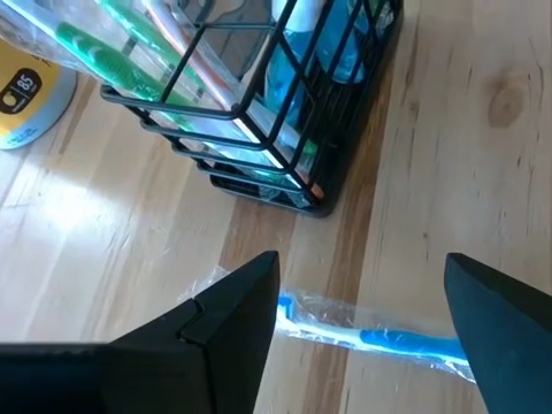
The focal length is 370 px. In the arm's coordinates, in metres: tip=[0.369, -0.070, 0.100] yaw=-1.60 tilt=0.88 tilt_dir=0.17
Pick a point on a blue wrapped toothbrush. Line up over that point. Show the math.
Blue wrapped toothbrush: pixel (382, 338)
Where the gripper would land: (388, 329)
Error right in the picture: about -0.003 m
Error up in the picture: about -0.004 m
Picture right, in the arm's axes = (cos(yaw), sin(yaw)) = (cos(-1.60), sin(-1.60)) = (-0.029, -1.000)
Picture up, in the arm's axes = (-sin(yaw), cos(yaw)) = (1.000, -0.029)
Move = error right * picture right + error up * picture up = -0.003 * (-0.029, -1.000) + (-0.004) * (1.000, -0.029) = (-0.004, 0.003) m
Target = tip + move = (0.369, -0.070) + (-0.004, 0.003) = (0.365, -0.067) m
Length of the move = sqrt((-0.004)^2 + 0.003^2) = 0.005 m
Lined up before the move (within 0.02 m)? 0.005 < 0.02, so yes
